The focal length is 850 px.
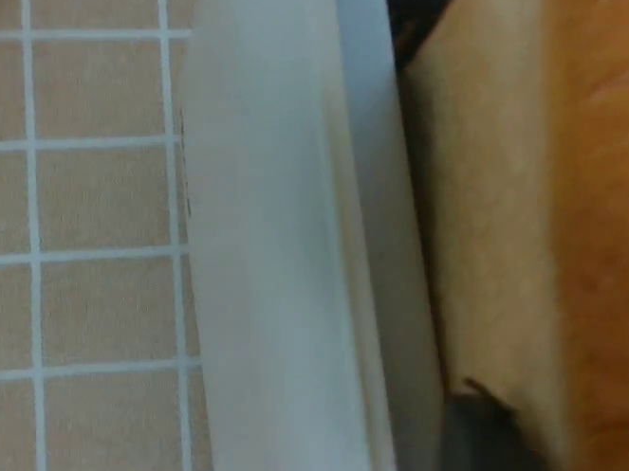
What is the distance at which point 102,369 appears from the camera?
0.893 ft

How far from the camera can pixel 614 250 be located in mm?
93

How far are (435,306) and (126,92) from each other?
18.3 centimetres

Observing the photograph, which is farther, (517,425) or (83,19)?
(83,19)

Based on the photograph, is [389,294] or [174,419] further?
[174,419]

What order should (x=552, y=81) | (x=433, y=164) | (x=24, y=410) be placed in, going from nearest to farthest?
(x=552, y=81) → (x=433, y=164) → (x=24, y=410)

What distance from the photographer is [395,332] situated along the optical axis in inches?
5.30

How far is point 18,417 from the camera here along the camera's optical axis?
0.264 metres

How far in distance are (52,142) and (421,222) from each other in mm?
176

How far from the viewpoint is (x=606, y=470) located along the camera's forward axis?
0.311 feet

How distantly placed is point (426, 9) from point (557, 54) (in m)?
0.058

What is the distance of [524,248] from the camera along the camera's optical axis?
102mm

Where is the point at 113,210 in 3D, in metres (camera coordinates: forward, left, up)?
(0.280, 0.067, 0.008)

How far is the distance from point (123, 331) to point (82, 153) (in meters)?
0.061

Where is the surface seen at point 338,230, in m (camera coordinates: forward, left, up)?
(0.135, -0.004, 0.001)

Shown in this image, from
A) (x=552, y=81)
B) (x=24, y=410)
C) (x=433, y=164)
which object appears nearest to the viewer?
(x=552, y=81)

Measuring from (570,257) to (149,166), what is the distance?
0.210 metres

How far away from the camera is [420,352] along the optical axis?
0.442 feet

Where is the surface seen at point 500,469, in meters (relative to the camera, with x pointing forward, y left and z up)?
(0.094, -0.020, -0.025)

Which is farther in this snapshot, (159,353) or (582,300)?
(159,353)

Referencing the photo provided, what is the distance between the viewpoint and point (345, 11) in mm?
138

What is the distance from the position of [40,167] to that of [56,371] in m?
0.067

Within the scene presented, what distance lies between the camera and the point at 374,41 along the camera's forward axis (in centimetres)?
13.9
